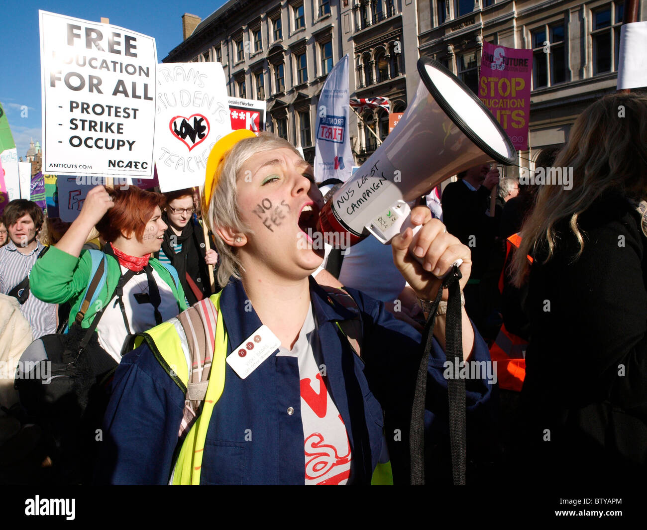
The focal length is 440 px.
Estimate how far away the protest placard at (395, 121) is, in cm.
731.6
